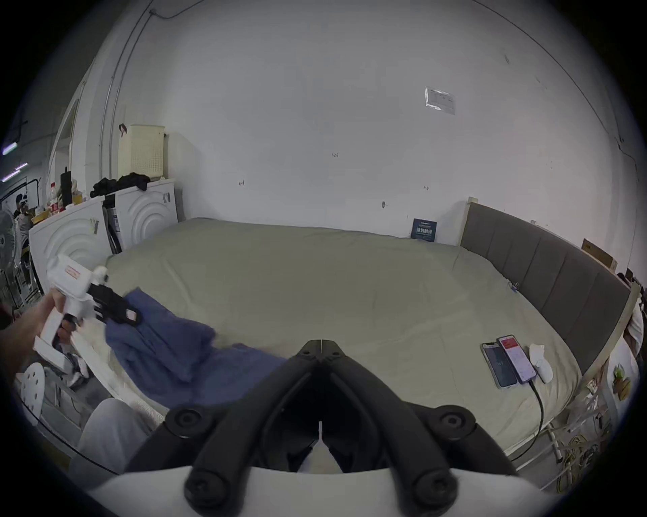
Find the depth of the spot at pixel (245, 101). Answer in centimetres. 96.7 centimetres
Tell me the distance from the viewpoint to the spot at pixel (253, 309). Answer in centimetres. 46.3 centimetres
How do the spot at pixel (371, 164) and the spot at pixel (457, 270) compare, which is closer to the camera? the spot at pixel (457, 270)
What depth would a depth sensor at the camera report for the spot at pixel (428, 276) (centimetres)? 66.5 centimetres
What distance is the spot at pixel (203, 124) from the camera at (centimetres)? 104.5 centimetres
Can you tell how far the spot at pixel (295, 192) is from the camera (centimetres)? 119.6 centimetres
